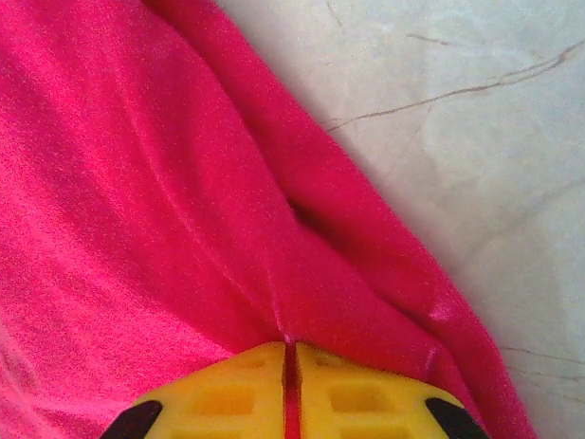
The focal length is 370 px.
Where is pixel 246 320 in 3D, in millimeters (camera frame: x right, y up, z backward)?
(-11, -25, -91)

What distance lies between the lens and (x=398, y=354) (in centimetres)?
7.5

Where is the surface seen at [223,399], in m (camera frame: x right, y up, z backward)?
(-0.013, -0.034, -0.070)

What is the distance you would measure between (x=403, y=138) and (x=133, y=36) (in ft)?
0.203

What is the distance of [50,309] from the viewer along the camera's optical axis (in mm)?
115

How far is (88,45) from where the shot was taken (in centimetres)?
8.6

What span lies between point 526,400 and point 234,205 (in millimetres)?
73

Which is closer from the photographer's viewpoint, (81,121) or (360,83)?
(360,83)

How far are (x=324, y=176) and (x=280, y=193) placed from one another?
0.010 metres

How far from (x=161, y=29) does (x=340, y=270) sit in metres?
0.065

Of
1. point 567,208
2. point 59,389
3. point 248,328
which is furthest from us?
point 59,389

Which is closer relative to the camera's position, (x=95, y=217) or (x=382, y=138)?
(x=382, y=138)

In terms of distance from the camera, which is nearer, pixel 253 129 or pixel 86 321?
pixel 253 129

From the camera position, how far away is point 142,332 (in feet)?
0.331

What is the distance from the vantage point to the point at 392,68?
67 millimetres

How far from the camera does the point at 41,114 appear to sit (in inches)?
3.86

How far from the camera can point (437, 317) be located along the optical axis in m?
0.075

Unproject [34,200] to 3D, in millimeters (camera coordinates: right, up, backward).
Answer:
(-73, 5, -103)

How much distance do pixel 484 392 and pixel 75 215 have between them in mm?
107

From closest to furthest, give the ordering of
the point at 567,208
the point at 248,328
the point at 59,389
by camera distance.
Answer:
1. the point at 567,208
2. the point at 248,328
3. the point at 59,389

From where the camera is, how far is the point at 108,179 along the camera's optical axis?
0.095 m

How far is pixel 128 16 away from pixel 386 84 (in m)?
0.057

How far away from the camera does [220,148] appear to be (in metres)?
0.081
